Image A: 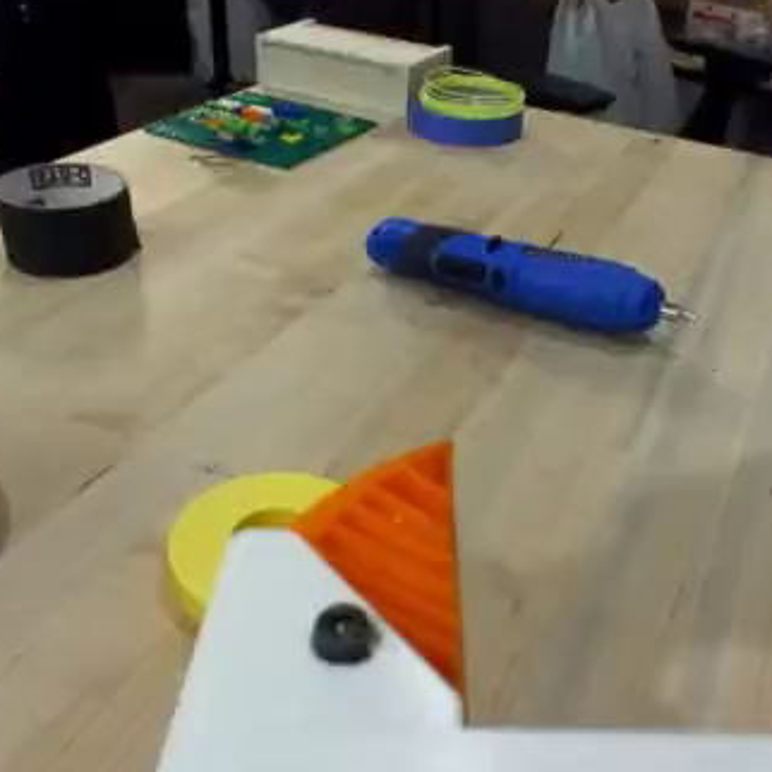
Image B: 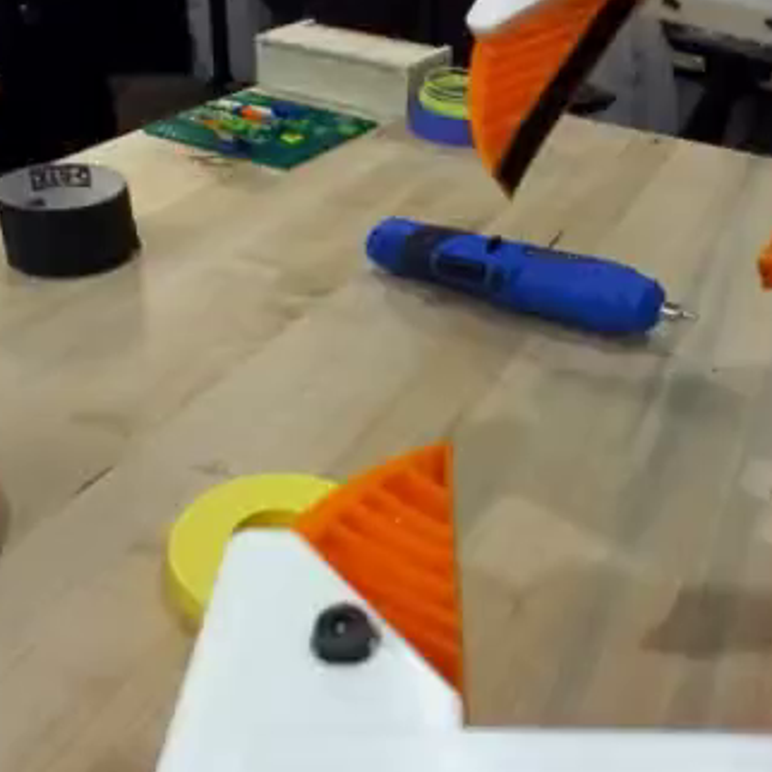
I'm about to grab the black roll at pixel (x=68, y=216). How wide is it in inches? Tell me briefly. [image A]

Side to side, the width of the black roll at pixel (x=68, y=216) is about 3.2 inches.

